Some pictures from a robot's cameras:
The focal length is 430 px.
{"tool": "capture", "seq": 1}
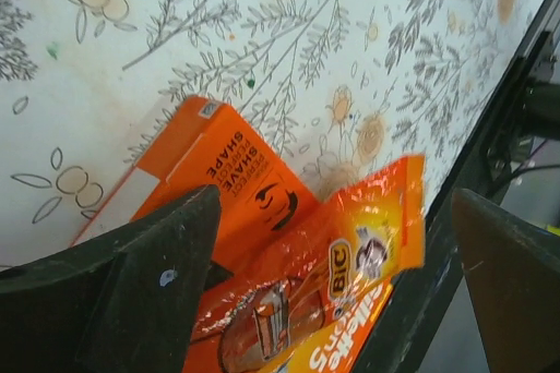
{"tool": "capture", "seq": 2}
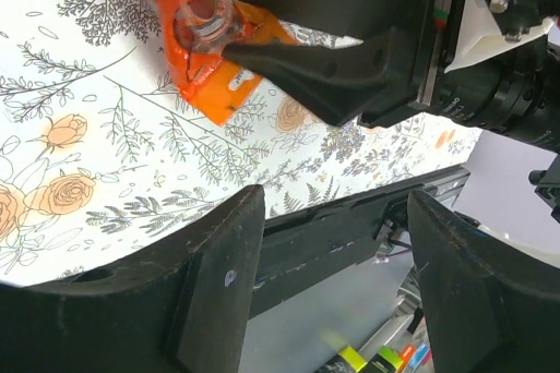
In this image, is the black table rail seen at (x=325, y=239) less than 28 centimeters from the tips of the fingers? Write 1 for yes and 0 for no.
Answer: 0
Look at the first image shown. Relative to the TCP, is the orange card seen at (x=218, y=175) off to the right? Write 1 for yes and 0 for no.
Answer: 0
